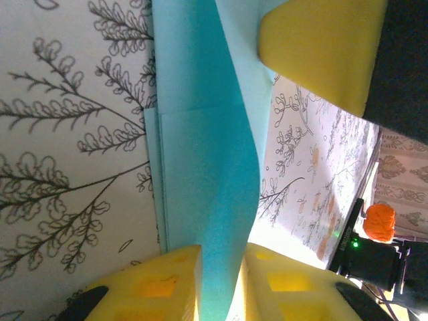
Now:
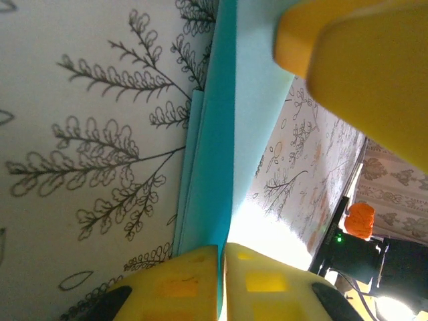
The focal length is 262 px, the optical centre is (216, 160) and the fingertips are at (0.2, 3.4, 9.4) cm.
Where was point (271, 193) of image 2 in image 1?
[258, 205]
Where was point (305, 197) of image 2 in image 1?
[305, 205]
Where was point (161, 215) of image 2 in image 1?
[109, 243]
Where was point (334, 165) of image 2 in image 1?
[339, 168]
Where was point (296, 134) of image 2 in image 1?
[282, 142]
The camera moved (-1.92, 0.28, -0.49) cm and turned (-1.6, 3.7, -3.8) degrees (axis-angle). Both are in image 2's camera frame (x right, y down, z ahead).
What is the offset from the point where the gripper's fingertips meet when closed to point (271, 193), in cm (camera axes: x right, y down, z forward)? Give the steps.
Same point in image 1: (258, 205)
Lens distortion: small
With the camera's turn undone = (258, 205) rotated by (1.6, -3.7, 3.8) degrees = (238, 199)
Shift in x = 238 − 271 = -33 px
Pixels from centre = 238 − 216 = 22 px
Depth = (focal length × move right − pixels from centre × move ahead) ÷ shift = (262 × (-1.92) − 22 × (-0.49)) ÷ (-33) = (-503.04 − (-10.78)) ÷ (-33) = -492.26 ÷ (-33) = 14.9 cm
Right of the camera = (x − centre x) × depth ÷ focal length = (271 − 216) × 14.9 ÷ 262 = 3.1 cm
Down from the camera = (y − centre y) × depth ÷ focal length = (193 − 160) × 14.9 ÷ 262 = 1.9 cm
From the fingertips = (right, down, depth) − fingertips = (3.1, 1.9, 14.9) − (0.2, 3.4, 9.4) = (2.9, -1.5, 5.5) cm
Between the fingers? no
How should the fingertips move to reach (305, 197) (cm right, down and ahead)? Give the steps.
Same point in image 1: (305, 205)
Lens distortion: small
With the camera's turn undone = (305, 205) rotated by (1.6, -3.7, 3.8) degrees = (283, 202)
Shift in x = 283 − 305 = -22 px
Pixels from centre = 283 − 216 = 67 px
Depth = (focal length × move right − pixels from centre × move ahead) ÷ shift = (262 × (-1.92) − 67 × (-0.49)) ÷ (-22) = (-503.04 − (-32.83)) ÷ (-22) = -470.21 ÷ (-22) = 21.4 cm
Right of the camera = (x − centre x) × depth ÷ focal length = (305 − 216) × 21.4 ÷ 262 = 7.3 cm
Down from the camera = (y − centre y) × depth ÷ focal length = (197 − 160) × 21.4 ÷ 262 = 3.0 cm
From the fingertips = (right, down, depth) − fingertips = (7.3, 3.0, 21.4) − (0.2, 3.4, 9.4) = (7.1, -0.4, 12.0) cm
Between the fingers? no
